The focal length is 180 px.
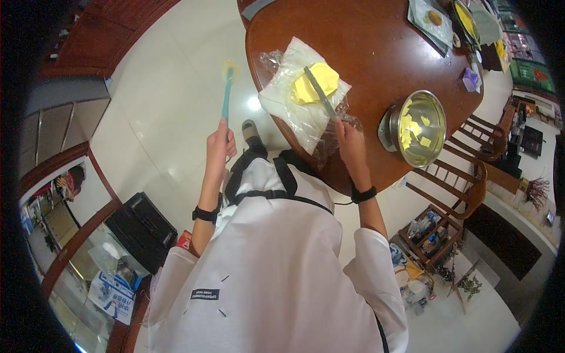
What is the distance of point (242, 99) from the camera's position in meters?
1.13

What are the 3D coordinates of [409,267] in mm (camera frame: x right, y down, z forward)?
(1175, 939, 1373)

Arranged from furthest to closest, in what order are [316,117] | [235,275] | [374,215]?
[316,117], [374,215], [235,275]

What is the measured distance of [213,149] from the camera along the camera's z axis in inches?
14.07

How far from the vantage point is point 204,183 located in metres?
0.35

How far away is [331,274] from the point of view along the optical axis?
0.22 metres

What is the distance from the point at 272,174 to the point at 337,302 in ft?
1.09

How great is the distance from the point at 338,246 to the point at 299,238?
157 millimetres

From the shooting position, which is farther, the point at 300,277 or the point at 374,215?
the point at 374,215

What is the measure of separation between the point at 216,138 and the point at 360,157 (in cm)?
34.5

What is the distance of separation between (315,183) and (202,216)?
1.020ft

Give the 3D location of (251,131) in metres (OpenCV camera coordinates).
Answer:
(-0.285, -0.292, 1.173)

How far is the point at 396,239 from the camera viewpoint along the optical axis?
168.6cm

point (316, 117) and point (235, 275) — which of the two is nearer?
point (235, 275)

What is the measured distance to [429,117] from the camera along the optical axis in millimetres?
505

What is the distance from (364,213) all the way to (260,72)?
0.49m

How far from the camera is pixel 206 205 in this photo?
1.144 feet

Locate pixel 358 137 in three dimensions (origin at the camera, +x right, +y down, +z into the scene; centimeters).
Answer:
(16.3, -9.5, 42.6)

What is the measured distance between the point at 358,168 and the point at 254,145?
0.89 m

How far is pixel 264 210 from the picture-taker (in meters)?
0.32

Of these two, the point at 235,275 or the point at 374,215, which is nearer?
the point at 235,275

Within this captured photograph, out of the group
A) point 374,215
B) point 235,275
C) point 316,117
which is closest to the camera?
point 235,275

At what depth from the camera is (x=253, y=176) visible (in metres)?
0.45
